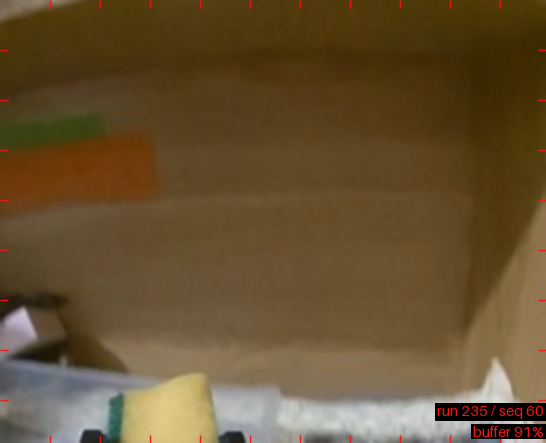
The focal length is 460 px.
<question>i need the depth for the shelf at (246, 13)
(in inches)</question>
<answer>About 11.0in</answer>
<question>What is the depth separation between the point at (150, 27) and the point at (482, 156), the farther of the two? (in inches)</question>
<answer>About 5.3in</answer>
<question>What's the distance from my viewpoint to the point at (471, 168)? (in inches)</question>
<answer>About 17.3in</answer>
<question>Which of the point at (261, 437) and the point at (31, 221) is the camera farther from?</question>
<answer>The point at (31, 221)</answer>
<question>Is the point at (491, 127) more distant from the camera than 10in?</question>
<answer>Yes</answer>
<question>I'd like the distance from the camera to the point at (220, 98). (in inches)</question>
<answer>About 16.8in</answer>
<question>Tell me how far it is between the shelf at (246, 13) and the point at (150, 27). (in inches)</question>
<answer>About 2.5in</answer>
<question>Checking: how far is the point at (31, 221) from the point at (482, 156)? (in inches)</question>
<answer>About 18.2in</answer>
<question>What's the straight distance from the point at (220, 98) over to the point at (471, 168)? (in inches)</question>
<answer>About 10.0in</answer>
